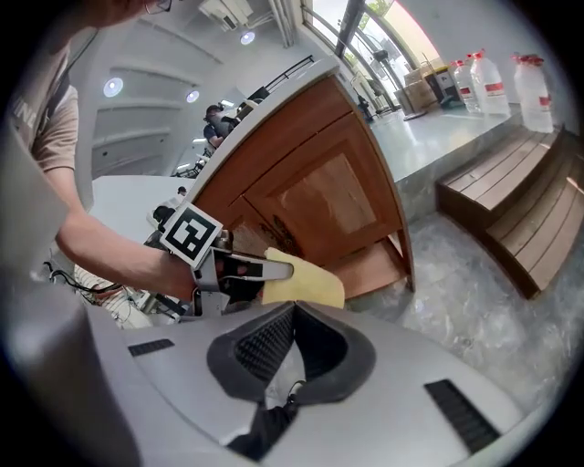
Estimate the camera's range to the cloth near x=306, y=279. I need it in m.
0.224 meters
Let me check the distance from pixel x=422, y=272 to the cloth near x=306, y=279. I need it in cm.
62.0 centimeters
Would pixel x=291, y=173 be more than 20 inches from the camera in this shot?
No
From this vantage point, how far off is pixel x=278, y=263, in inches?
8.0 inches
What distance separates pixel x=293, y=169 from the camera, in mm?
253 millimeters
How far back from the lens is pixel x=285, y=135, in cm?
21.6 centimeters
